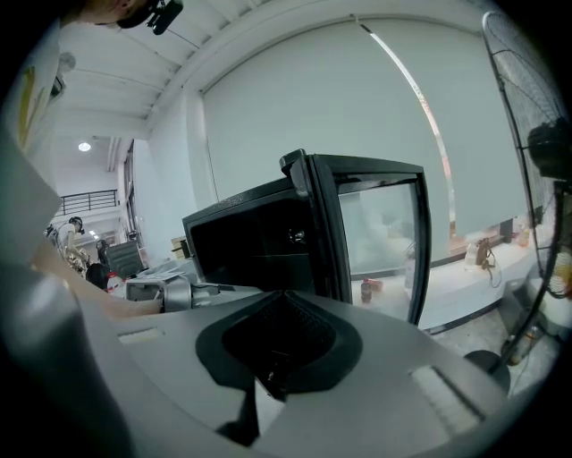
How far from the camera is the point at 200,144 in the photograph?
3.345 feet

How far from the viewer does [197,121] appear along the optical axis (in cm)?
97.4

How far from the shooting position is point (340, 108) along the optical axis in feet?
2.141

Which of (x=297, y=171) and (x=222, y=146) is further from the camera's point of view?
(x=222, y=146)

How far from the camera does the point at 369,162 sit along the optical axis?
5.70 inches

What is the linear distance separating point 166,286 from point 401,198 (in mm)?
427

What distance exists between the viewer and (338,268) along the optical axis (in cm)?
12.3

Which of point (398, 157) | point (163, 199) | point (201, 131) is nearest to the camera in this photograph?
point (398, 157)

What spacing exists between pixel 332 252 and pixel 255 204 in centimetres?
14.6

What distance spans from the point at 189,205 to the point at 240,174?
54.0cm

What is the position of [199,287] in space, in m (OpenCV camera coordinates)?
(-0.108, 0.075, 0.143)

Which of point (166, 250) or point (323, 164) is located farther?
point (166, 250)

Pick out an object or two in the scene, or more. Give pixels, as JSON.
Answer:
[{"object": "fridge", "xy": [250, 242]}]

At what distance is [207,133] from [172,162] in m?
0.457

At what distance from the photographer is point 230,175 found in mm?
1049

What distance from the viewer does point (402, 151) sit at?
1.917ft

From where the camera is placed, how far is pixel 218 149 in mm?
1047

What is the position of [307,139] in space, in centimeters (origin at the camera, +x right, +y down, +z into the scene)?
(13.1, -56.5, 77.9)
